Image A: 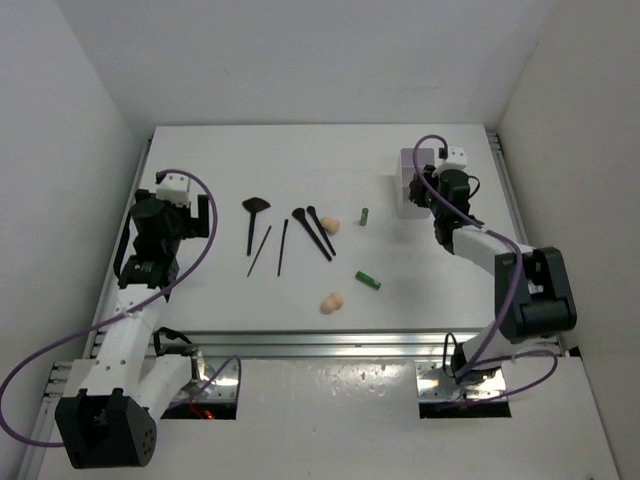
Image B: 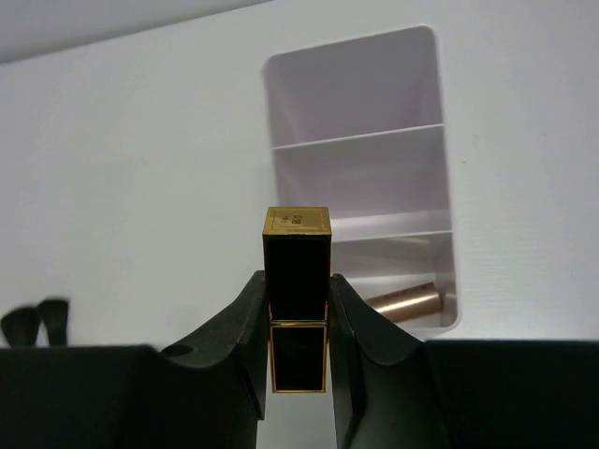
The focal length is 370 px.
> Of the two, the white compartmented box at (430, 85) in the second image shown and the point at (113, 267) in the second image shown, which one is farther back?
My answer is the point at (113, 267) in the second image shown.
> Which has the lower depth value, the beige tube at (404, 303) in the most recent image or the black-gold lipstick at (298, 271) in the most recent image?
The closer one is the black-gold lipstick.
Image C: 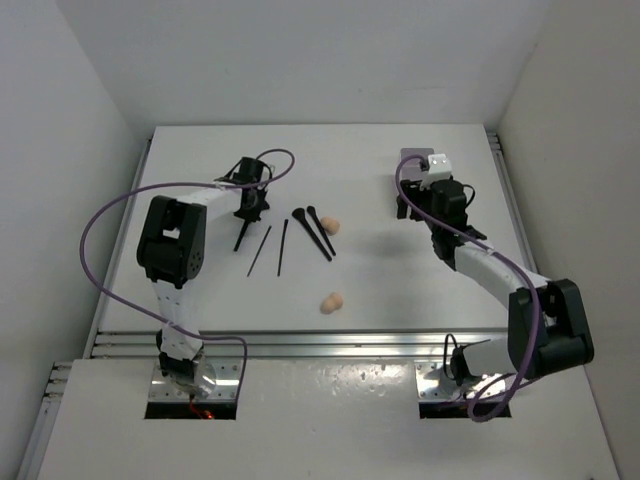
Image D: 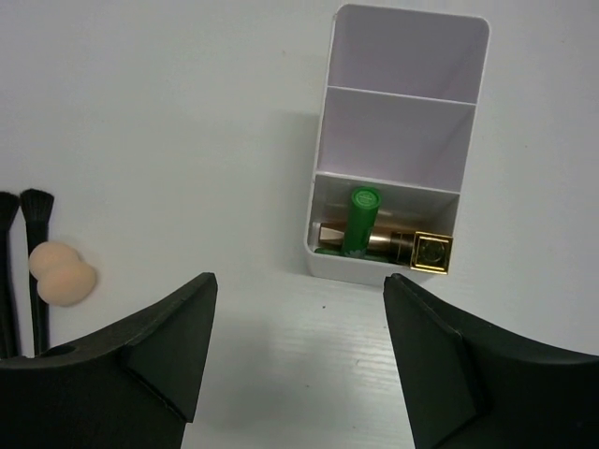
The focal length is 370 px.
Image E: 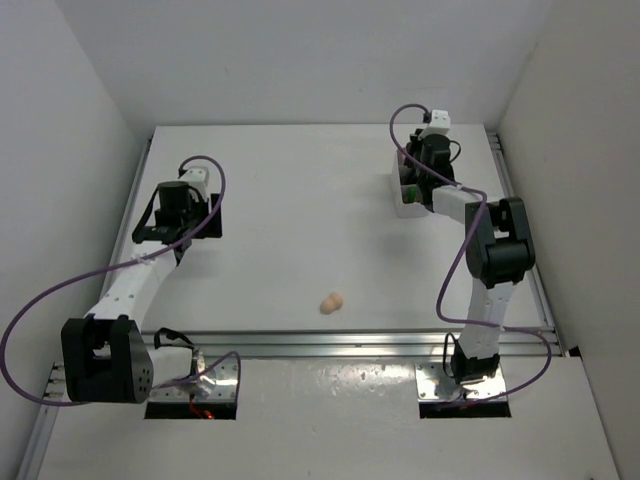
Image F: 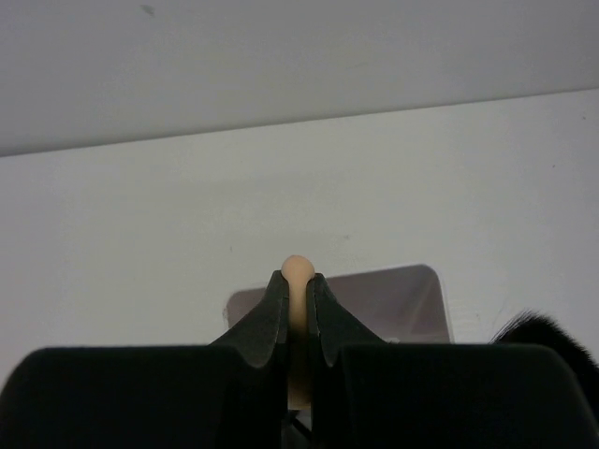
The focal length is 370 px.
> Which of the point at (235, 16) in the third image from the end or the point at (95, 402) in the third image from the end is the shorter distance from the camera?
The point at (95, 402) in the third image from the end is nearer.
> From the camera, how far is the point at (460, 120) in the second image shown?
It's about 31.0cm away.
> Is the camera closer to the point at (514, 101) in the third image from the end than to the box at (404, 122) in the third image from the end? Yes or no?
no
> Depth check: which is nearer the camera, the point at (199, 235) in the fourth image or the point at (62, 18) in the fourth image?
The point at (199, 235) in the fourth image is closer.
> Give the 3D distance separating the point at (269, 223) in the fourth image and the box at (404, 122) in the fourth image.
~13.9cm
